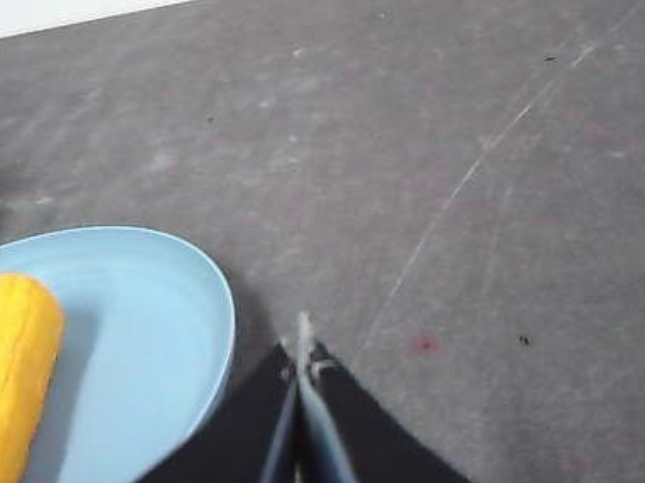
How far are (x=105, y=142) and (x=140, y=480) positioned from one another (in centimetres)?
46.3

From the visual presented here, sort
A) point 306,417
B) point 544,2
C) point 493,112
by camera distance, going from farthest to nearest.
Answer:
point 544,2
point 493,112
point 306,417

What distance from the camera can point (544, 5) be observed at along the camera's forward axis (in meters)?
0.547

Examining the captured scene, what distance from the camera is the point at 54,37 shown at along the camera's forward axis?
2.446ft

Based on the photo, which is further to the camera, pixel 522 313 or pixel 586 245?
pixel 586 245

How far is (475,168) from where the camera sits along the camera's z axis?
39.4cm

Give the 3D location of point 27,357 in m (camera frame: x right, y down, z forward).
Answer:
(-0.114, 0.045, 0.294)

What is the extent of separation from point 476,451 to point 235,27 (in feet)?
1.611

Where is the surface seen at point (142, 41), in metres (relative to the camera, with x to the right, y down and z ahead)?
(-0.162, -0.181, 0.677)

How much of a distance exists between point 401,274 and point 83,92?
374 mm

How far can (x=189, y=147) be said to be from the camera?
0.483 metres

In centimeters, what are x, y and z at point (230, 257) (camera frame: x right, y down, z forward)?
(-4.5, 0.8, 37.5)

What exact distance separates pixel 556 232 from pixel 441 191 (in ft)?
0.216

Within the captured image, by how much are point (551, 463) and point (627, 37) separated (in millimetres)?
327

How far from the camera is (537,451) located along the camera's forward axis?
0.820ft

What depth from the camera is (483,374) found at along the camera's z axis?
0.281 m

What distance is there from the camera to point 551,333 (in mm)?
290

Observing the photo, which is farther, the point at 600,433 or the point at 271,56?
the point at 271,56

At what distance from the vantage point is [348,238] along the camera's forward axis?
0.367m

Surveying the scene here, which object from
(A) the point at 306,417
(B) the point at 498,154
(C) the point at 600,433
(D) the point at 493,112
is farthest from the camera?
(D) the point at 493,112

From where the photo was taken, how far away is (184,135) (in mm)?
499

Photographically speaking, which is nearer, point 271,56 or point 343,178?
point 343,178
